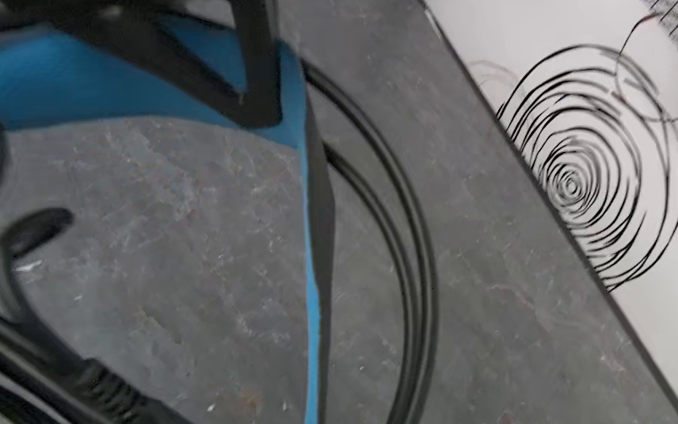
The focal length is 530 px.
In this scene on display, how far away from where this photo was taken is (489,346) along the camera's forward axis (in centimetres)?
53.0

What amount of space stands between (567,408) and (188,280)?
380 millimetres

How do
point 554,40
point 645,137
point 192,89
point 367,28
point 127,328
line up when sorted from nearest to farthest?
point 192,89 < point 127,328 < point 645,137 < point 554,40 < point 367,28

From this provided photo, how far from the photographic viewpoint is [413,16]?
2.701 ft

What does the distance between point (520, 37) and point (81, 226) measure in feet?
1.890

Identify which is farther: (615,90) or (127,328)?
(615,90)

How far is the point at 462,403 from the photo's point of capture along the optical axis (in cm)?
48.7

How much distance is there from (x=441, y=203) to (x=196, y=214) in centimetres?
25.9

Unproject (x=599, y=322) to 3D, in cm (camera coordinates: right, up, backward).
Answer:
(31.8, -12.8, -59.0)

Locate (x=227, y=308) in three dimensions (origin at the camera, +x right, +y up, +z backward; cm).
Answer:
(-8.4, -7.7, -48.6)

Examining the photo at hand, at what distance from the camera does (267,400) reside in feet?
1.480

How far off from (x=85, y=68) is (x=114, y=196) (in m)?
0.341

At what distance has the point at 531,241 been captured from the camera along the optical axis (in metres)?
0.632

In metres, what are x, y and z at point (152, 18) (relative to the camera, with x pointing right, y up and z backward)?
(-0.054, 0.056, -0.190)

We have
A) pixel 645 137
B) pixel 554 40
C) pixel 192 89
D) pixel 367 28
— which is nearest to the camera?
pixel 192 89

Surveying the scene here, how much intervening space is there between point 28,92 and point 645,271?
0.644m

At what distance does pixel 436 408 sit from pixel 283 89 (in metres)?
0.364

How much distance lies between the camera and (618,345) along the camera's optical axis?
57.9 centimetres

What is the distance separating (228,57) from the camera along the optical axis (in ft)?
0.663

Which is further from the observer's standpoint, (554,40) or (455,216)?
(554,40)

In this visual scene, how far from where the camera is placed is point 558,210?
715mm

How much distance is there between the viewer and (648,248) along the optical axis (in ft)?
1.974

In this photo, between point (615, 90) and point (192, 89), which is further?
point (615, 90)
